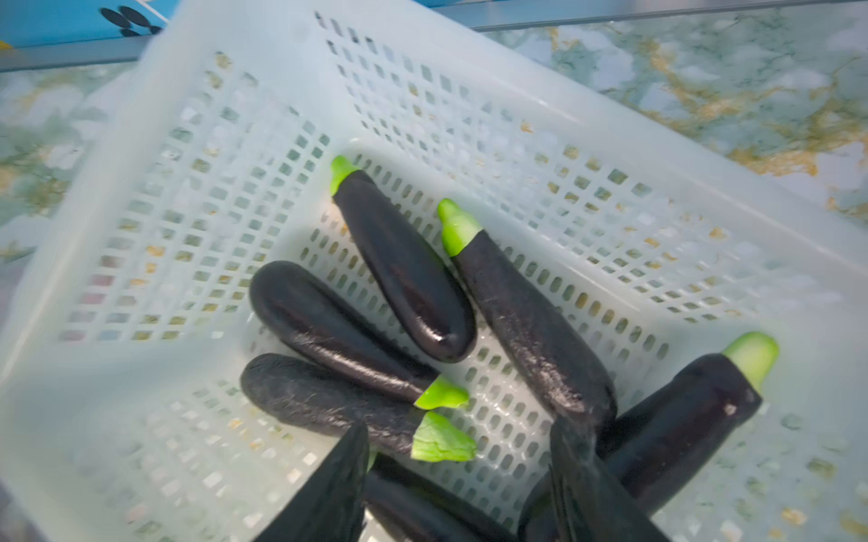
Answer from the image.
In camera coordinates, the white basket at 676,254 has a depth of 145 millimetres.
The off-center distance of the white basket from the gripper centerline is 106 millimetres right.
Depth-wise, along the approach, the eggplant at 423,292 lies in front of the fingers by 91 millimetres.
Centering the tool tip on the eggplant at 423,292 calls for a sideways translation of 17 millimetres left.
